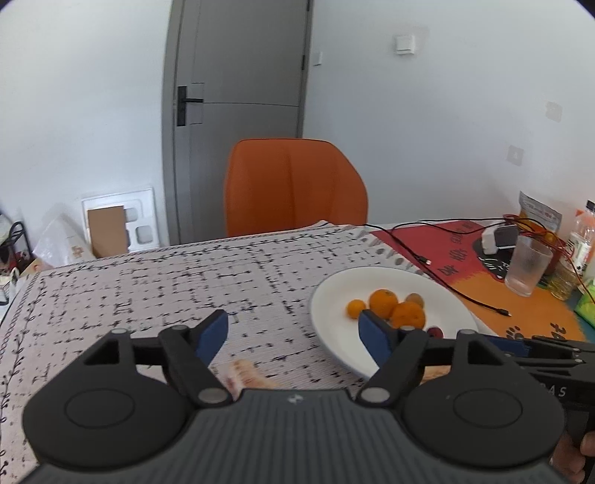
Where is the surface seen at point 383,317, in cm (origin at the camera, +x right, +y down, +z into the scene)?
(10.6, 8.2, 31.5)

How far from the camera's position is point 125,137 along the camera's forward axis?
124.6 cm

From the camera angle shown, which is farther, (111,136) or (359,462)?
(111,136)

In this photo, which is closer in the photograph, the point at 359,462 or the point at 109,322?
the point at 359,462

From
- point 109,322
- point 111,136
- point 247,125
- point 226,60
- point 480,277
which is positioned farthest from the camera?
point 247,125

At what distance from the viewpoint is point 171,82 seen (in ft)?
3.992

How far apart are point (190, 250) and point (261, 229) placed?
11.93 inches

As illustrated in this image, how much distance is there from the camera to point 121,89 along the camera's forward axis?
1.106 metres

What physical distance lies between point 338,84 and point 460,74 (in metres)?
0.749

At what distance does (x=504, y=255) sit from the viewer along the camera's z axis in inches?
21.64

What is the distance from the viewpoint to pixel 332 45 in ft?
4.103

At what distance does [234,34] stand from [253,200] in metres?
1.258

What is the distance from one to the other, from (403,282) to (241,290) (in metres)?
0.223

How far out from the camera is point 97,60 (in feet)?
3.109

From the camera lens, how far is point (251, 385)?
0.219m

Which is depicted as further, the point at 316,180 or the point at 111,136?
the point at 111,136

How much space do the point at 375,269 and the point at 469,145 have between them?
27.83 inches

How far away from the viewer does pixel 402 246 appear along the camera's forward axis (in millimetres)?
530

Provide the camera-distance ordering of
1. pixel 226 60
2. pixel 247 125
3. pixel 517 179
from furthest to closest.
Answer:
pixel 247 125, pixel 226 60, pixel 517 179

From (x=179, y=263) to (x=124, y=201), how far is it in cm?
129.3

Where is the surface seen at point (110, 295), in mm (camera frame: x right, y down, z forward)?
(-259, 65, 322)

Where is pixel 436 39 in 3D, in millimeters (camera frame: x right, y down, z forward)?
(529, -780, 710)

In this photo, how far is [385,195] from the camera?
1.169m
